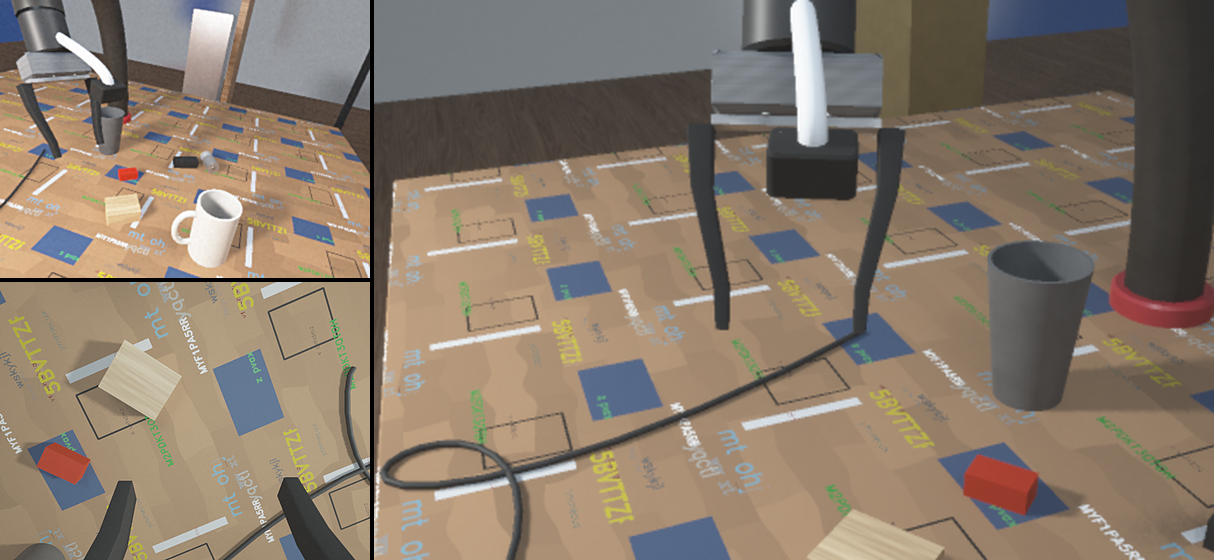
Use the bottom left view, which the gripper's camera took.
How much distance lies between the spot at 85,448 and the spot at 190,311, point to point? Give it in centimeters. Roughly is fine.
18
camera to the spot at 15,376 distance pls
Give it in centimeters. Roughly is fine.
23
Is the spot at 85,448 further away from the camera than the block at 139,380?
Yes.
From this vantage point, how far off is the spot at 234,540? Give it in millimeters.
272
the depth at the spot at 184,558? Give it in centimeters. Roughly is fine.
27
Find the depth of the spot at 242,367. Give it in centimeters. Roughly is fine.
24
